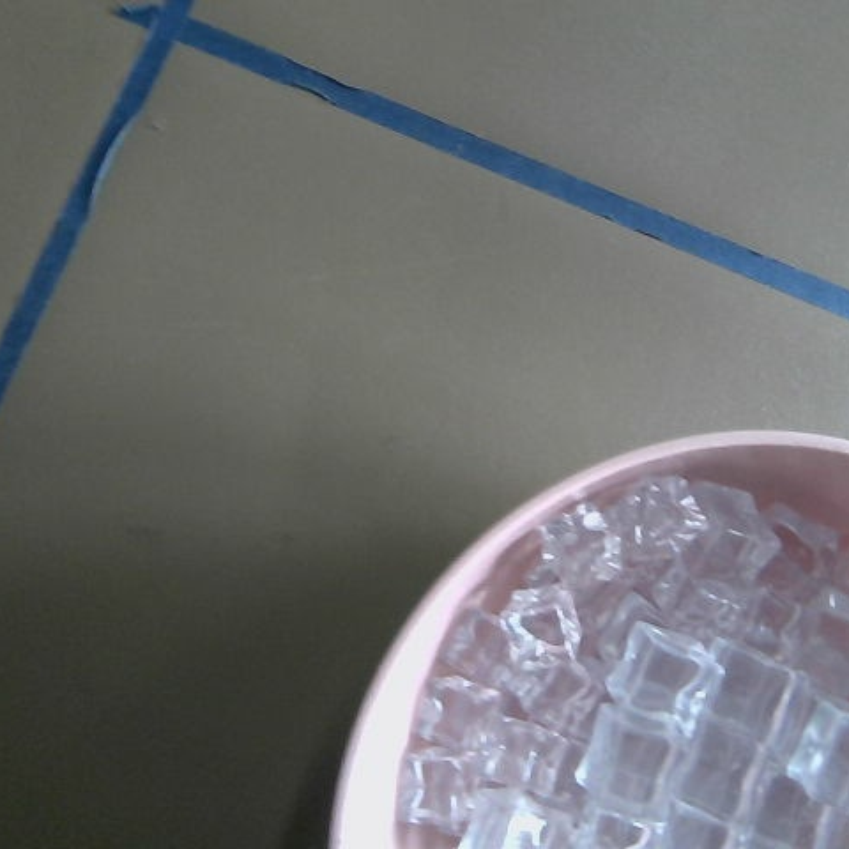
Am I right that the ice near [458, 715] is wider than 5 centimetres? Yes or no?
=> No.
